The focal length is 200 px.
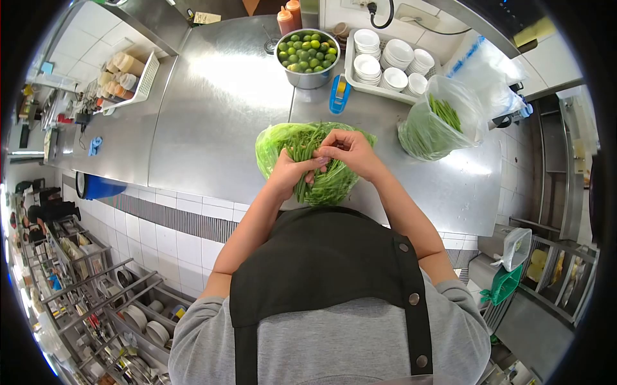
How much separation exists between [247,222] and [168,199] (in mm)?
1604

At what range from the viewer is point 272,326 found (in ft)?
0.544

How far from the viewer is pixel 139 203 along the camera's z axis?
1.533 meters

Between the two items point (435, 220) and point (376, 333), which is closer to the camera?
point (376, 333)

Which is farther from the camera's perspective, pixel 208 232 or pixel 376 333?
pixel 208 232

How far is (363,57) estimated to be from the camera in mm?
440

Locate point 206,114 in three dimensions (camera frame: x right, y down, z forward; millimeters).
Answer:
(-333, -285, 567)

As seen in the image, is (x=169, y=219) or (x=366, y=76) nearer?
(x=366, y=76)

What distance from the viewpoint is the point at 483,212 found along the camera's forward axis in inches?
21.71

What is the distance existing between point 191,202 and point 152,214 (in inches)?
22.30

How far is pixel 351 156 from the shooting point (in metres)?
0.356

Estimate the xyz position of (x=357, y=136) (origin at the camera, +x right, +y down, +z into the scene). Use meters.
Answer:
(0.101, -0.116, 0.351)

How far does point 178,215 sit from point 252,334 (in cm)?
173.2

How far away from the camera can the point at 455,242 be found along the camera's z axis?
1396mm

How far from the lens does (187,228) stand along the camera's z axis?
5.078ft

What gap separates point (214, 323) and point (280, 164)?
11.73 inches

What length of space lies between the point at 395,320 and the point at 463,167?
25.52 inches

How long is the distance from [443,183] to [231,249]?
0.659 metres

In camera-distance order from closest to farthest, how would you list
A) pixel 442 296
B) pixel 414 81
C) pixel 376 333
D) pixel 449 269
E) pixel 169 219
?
1. pixel 376 333
2. pixel 442 296
3. pixel 449 269
4. pixel 414 81
5. pixel 169 219

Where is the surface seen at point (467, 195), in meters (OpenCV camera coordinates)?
(0.600, -0.010, 0.545)

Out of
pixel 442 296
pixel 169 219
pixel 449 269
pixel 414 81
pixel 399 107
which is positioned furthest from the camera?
pixel 169 219

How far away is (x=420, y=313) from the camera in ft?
0.535

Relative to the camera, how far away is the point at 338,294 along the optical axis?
0.188m
